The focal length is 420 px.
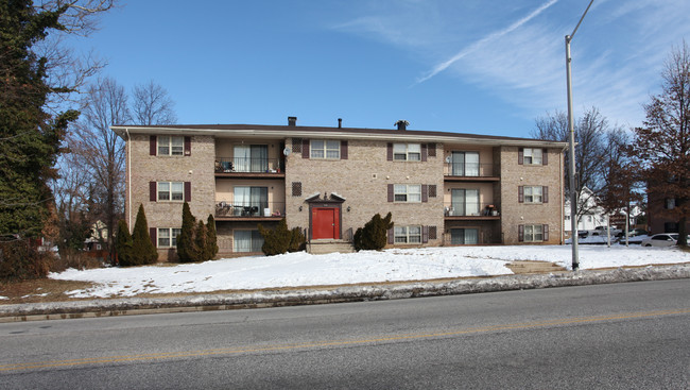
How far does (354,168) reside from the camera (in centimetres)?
2617

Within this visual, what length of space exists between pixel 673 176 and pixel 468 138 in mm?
10795

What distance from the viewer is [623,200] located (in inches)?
861

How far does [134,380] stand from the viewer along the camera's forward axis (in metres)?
4.79

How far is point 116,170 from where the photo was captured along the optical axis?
35.6 meters

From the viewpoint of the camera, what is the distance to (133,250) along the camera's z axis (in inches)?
882

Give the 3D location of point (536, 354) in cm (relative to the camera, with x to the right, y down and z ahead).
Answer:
(245, 203, 536)

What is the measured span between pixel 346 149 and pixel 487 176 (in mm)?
9861

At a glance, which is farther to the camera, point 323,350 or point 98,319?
point 98,319

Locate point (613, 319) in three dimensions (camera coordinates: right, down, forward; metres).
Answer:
(4.62, 2.14, 7.22)

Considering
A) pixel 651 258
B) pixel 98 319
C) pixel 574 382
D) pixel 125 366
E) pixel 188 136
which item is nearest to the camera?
pixel 574 382

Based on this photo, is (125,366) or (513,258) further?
(513,258)

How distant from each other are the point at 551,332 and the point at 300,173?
20124mm

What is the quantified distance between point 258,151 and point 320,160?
4.02 metres

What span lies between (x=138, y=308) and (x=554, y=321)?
9.28m

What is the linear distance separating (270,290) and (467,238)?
19.9m

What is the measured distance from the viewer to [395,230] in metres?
26.6

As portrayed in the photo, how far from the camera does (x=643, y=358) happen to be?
509 centimetres

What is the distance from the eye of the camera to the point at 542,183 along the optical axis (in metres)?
29.2

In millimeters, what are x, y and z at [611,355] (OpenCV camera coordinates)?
(3330, 1999, 5230)

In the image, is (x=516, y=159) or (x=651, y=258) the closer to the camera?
(x=651, y=258)

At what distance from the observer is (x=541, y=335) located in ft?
20.7

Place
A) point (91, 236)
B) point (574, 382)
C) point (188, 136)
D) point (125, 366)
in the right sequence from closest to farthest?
point (574, 382) < point (125, 366) < point (188, 136) < point (91, 236)
